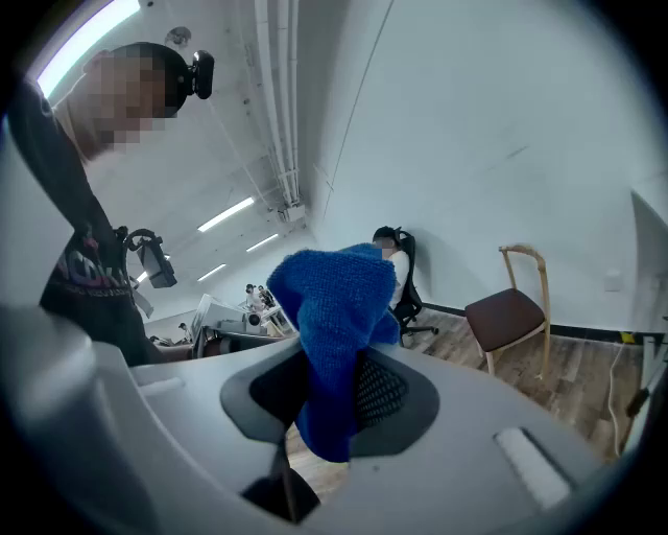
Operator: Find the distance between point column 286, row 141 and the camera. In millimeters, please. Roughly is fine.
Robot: 1797 mm
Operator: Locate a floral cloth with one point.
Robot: floral cloth not visible
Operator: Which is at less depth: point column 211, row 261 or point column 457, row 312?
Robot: point column 457, row 312
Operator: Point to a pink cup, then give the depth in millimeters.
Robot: not in this picture
